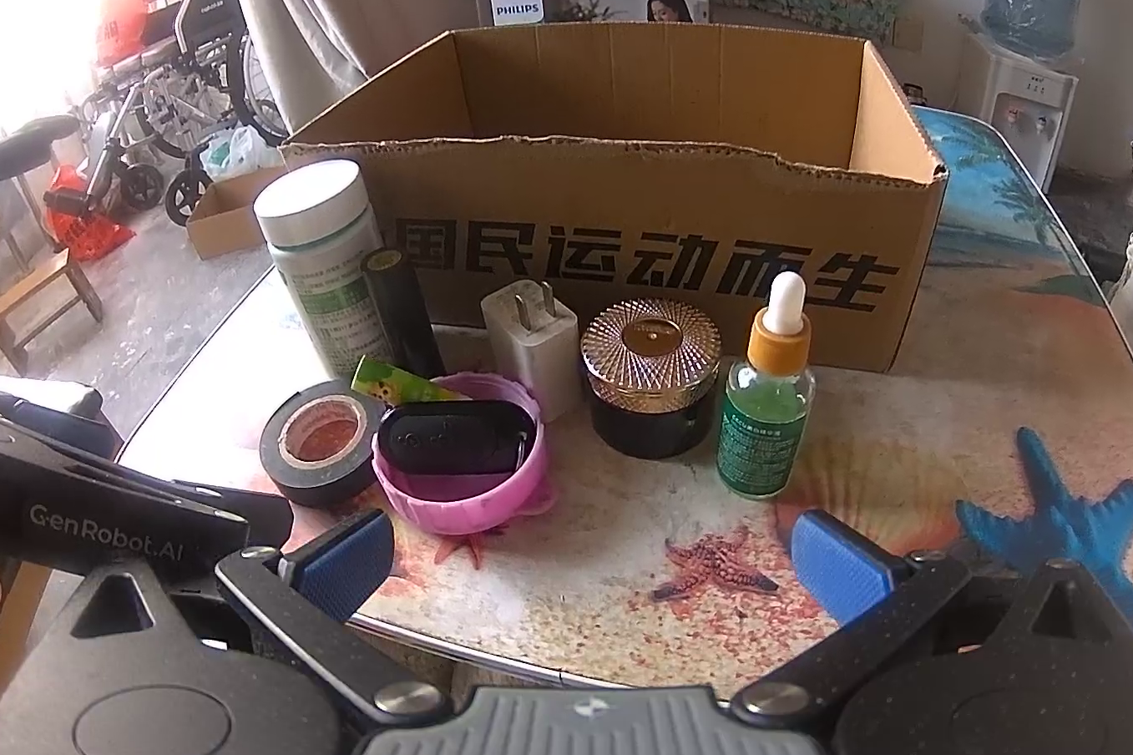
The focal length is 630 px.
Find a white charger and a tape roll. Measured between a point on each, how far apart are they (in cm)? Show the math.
White charger: pixel (533, 331), depth ~ 26.2 cm
Tape roll: pixel (316, 441), depth ~ 28.4 cm
Difference in the image plane ~ 12.2 cm
Depth difference = 28.4 - 26.2 = 2.2 cm
Total distance = sqrt(difference in the image plane**2 + depth difference**2) = sqrt(12.2**2 + 2.2**2) = 12.4 cm
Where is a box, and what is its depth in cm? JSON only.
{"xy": [608, 162], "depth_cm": 24.5}
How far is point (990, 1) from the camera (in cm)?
113.9
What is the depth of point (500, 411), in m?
0.253
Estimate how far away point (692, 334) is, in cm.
25.7
